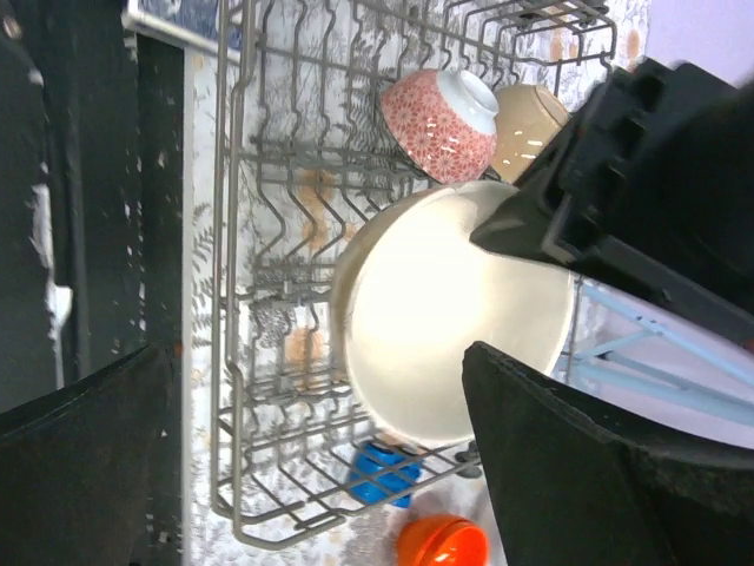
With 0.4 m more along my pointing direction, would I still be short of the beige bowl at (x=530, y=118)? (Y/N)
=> N.
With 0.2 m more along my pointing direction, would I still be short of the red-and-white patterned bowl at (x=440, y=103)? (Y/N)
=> Y.
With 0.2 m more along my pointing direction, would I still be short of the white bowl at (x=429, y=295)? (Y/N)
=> N.
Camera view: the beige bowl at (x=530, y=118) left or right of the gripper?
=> Right, as far as I can tell.
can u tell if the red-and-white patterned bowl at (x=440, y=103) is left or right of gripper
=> From what I can see, right.
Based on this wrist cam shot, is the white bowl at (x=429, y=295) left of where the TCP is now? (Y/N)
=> N.
